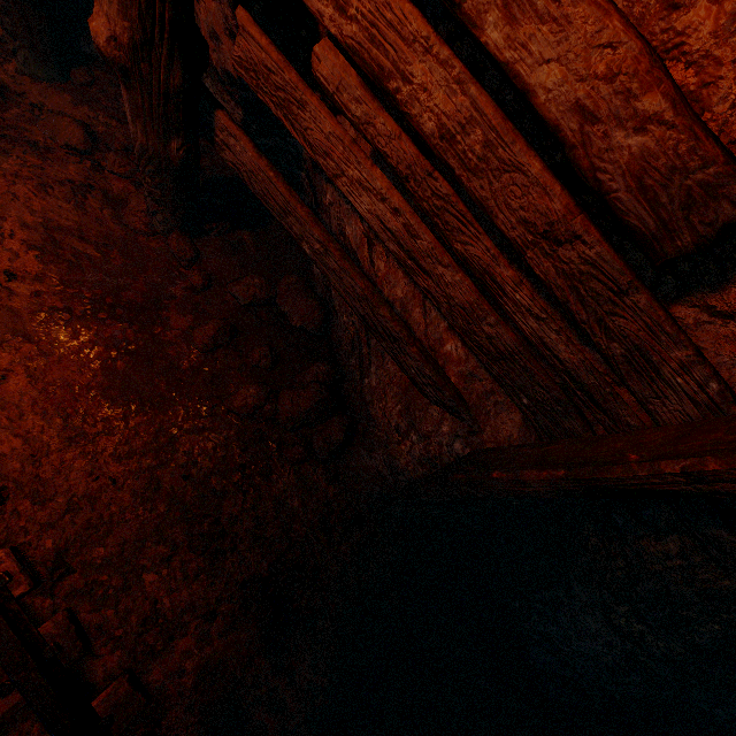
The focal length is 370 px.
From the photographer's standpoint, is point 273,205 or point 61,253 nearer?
point 273,205

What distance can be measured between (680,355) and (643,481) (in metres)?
0.40

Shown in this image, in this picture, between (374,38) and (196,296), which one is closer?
(374,38)

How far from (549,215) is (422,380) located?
1103 millimetres

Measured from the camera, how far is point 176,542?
2164mm

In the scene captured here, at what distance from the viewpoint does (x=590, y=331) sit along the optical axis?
1.28 metres

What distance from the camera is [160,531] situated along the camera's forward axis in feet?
7.10

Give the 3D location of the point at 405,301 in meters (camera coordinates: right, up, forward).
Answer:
(0.23, 0.41, 2.27)

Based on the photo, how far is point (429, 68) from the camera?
3.79 feet

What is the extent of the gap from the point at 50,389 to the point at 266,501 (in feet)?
4.62

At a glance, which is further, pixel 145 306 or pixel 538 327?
pixel 145 306

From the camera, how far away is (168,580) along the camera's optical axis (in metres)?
2.10

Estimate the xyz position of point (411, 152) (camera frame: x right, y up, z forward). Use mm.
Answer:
(160, 801, 1366)

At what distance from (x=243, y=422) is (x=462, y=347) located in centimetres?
154

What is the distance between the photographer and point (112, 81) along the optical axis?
3012 millimetres

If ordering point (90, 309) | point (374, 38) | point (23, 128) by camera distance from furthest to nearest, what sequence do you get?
point (23, 128) → point (90, 309) → point (374, 38)

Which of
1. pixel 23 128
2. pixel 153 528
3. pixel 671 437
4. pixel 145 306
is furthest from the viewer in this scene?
pixel 23 128

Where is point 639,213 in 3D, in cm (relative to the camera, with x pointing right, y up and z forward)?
(73, 41, 99)

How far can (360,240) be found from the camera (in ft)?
7.82

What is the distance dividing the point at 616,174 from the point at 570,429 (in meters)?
1.01

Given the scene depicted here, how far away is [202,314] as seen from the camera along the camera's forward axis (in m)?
2.64

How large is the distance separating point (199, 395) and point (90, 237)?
1305mm

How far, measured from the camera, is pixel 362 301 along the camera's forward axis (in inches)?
80.6
